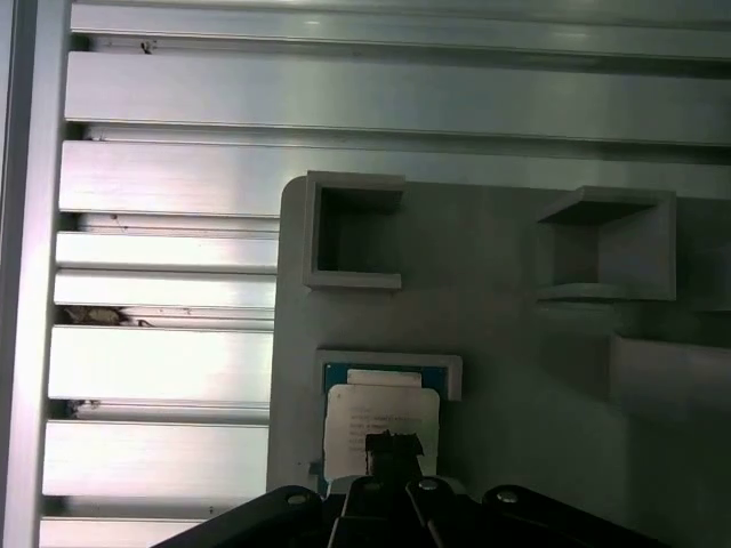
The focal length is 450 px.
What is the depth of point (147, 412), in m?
0.190
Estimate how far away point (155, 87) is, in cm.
19.6
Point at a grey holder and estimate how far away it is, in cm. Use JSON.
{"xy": [605, 239], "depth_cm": 18.5}
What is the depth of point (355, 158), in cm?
19.7
